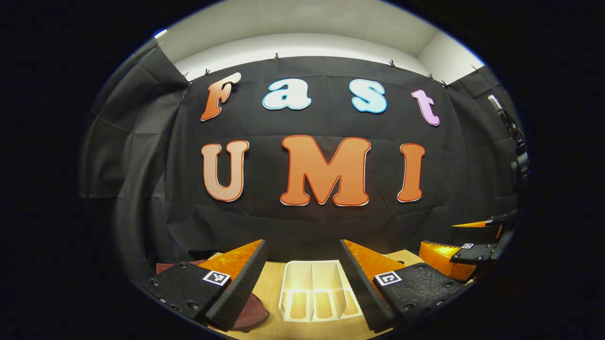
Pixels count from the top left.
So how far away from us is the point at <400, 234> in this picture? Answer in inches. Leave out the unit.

24.5

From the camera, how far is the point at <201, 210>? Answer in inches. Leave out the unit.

25.2

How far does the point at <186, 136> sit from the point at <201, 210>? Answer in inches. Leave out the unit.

18.7

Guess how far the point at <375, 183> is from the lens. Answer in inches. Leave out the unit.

24.1

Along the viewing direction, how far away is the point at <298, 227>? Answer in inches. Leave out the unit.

25.2

